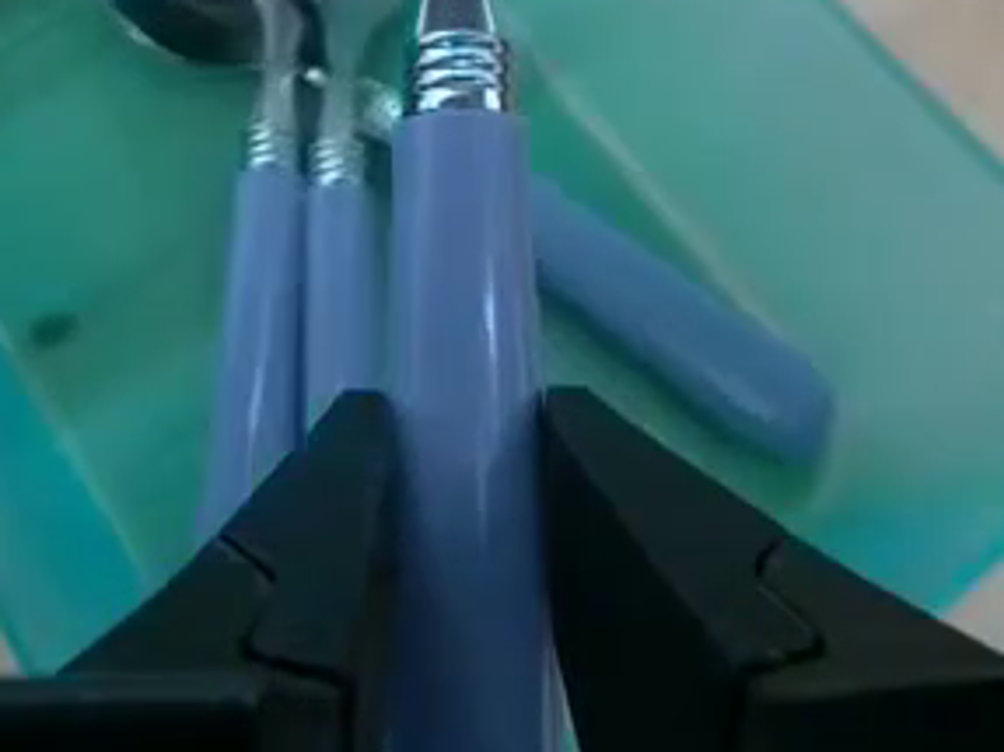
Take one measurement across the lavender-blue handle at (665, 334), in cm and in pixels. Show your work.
Real size ≈ 1.6 cm
Edges: (645, 362), (700, 289)
Size in pixels = sqrt((700 - 645)^2 + (362 - 289)^2) = 91 px
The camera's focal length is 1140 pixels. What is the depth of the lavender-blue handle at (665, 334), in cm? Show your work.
Depth = focal length * real size / size in pixels = 1140 * 1.6 / 91 = 20.0 cm
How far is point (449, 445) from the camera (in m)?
0.097
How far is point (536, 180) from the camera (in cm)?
19.8
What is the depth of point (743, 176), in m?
0.210
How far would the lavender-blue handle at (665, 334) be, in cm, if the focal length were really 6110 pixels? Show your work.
Depth = focal length * real size / size in pixels = 6110 * 1.6 / 91 = 107.4 cm
